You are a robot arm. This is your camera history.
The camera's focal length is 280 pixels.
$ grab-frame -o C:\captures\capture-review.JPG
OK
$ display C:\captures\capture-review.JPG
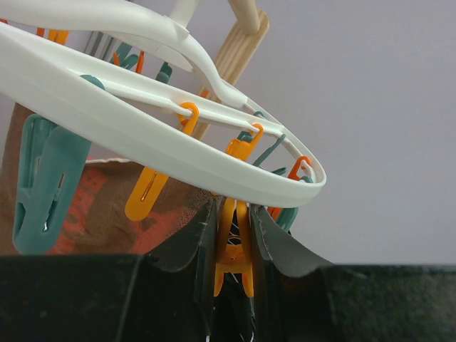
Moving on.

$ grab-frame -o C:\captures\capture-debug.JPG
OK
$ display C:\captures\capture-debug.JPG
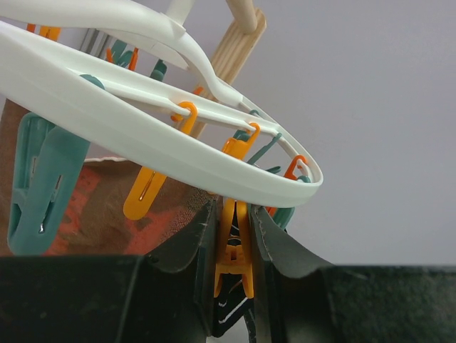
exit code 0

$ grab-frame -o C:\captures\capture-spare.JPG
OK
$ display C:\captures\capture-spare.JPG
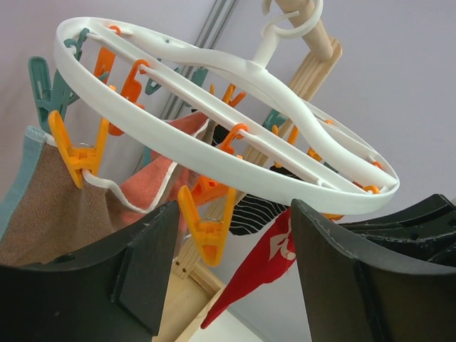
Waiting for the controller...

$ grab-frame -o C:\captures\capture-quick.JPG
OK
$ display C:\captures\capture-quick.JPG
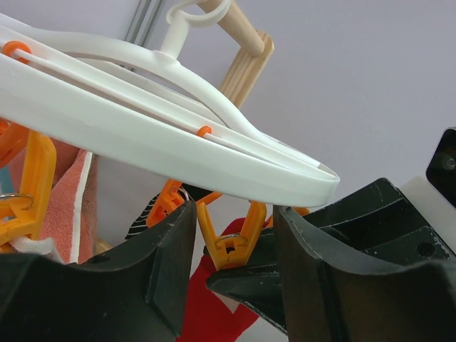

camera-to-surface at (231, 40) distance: 54 cm
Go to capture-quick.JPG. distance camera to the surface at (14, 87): 8 cm
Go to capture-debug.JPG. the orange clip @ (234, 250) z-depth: 13 cm
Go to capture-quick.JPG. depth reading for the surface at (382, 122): 49 cm
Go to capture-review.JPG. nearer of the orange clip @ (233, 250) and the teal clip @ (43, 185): the teal clip
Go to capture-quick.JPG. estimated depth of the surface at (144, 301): 6 cm
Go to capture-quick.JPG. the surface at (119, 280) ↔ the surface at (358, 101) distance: 53 cm
